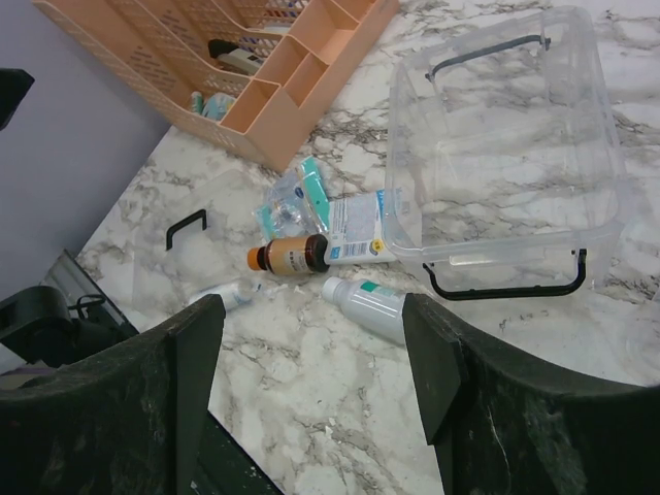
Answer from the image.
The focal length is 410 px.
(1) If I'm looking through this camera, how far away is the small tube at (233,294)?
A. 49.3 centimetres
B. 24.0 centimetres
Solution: A. 49.3 centimetres
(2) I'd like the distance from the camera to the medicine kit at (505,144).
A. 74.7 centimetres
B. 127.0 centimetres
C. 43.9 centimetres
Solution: C. 43.9 centimetres
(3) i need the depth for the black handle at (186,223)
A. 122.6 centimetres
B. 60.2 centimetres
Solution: B. 60.2 centimetres
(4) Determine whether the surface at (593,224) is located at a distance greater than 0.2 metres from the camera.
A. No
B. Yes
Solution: B. Yes
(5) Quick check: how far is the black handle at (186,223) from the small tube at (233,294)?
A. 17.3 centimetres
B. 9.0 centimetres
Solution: A. 17.3 centimetres
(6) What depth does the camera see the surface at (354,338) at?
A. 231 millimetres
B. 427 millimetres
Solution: B. 427 millimetres
